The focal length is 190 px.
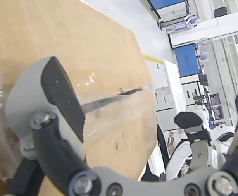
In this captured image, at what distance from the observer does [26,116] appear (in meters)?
0.089

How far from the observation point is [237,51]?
6.667 m

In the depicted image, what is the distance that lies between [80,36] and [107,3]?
250.6 centimetres

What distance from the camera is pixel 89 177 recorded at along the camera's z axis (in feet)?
0.231

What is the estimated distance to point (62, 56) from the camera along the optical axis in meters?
0.159

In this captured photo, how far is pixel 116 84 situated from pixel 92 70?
0.186ft

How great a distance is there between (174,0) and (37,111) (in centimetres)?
558.4

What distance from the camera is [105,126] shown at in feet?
0.707

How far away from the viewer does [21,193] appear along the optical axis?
0.280 feet

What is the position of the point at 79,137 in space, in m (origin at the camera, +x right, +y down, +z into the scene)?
(-0.018, 0.019, 0.098)

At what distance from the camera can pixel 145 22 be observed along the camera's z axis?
417.5cm

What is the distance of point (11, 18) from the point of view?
12.2 cm

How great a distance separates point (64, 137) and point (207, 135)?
1.080 feet

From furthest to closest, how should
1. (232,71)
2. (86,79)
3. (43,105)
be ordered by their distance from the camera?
(232,71)
(86,79)
(43,105)

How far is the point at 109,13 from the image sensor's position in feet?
7.865

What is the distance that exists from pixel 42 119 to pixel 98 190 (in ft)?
0.117

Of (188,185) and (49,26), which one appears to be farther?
(49,26)

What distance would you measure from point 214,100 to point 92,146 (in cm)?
792.3

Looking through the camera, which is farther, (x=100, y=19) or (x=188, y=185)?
(x=100, y=19)

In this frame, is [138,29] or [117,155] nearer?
[117,155]

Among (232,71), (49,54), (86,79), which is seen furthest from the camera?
(232,71)

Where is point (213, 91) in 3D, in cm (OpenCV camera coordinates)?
(382.0, -20.1, 711.7)

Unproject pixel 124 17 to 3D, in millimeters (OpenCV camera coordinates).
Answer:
(68, -1322, 2911)
